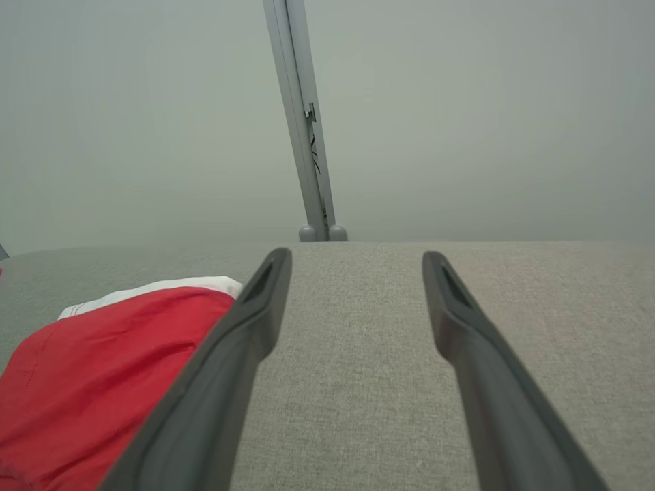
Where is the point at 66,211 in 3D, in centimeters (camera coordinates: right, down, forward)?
(-67.2, -9.0, 90.0)

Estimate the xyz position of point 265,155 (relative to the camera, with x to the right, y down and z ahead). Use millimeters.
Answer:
(-127, -184, 689)

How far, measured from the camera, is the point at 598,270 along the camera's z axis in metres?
0.316

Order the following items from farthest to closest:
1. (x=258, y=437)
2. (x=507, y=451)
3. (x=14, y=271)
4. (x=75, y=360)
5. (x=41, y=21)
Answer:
(x=41, y=21)
(x=14, y=271)
(x=75, y=360)
(x=258, y=437)
(x=507, y=451)

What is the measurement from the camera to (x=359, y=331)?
0.286m

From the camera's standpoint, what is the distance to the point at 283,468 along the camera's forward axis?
0.201 meters

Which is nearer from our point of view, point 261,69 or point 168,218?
point 261,69

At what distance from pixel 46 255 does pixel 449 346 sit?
2.266 feet

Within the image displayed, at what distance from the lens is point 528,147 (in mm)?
555

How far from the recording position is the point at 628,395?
0.198m

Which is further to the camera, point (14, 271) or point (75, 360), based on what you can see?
point (14, 271)

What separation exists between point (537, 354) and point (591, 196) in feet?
1.645

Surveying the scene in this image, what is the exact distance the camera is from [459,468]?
7.21 inches

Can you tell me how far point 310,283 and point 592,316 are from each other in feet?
0.869

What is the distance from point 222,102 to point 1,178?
68.6 centimetres

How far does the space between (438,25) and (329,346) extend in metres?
0.512

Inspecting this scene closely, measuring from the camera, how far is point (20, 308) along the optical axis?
0.409 m

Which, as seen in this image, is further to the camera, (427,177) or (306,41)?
(427,177)

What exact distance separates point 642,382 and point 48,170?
3.716 ft

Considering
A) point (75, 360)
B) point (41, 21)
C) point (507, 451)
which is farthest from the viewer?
point (41, 21)

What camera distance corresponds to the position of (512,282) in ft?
1.037

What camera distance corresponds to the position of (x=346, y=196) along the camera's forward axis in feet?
2.293

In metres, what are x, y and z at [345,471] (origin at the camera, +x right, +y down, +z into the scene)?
(0.010, 0.133, 0.193)
